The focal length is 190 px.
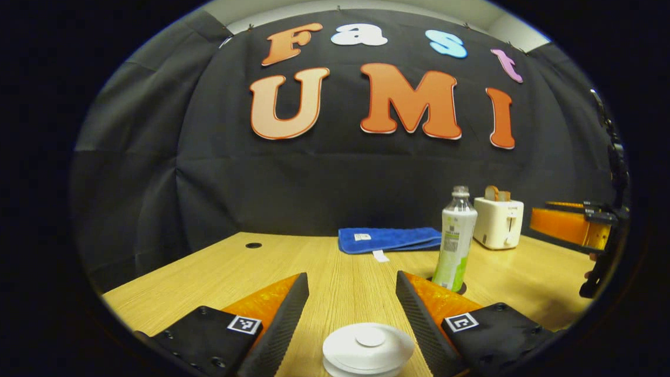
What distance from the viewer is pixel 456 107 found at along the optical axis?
1.662ft

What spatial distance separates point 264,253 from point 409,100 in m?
0.722

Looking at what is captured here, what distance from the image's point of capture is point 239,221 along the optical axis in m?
0.688

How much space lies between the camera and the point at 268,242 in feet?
1.974

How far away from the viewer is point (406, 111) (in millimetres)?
541

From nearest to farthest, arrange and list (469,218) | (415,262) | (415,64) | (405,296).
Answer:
(405,296), (469,218), (415,262), (415,64)

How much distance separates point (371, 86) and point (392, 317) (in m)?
0.707

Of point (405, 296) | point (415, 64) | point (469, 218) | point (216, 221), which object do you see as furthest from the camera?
point (216, 221)

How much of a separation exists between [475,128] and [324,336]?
77.8cm

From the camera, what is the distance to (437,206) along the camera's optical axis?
0.582 m

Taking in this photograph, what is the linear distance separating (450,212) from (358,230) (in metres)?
0.421

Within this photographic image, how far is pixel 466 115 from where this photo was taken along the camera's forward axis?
0.504m

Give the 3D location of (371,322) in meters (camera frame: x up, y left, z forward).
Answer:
(-0.222, -0.050, 0.206)

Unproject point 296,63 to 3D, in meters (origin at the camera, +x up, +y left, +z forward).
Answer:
(0.555, 0.160, 0.571)

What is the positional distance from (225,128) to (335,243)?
0.651 meters

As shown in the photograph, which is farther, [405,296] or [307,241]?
[307,241]

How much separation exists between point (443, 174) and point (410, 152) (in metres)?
0.145

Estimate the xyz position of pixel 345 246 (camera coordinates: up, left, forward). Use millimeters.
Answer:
(-202, -32, 547)

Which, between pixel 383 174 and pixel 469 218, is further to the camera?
pixel 383 174

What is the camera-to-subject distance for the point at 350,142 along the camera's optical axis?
1.959ft

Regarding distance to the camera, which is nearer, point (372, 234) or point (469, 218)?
point (469, 218)

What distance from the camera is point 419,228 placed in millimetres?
574

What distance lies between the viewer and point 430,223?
1.955 ft
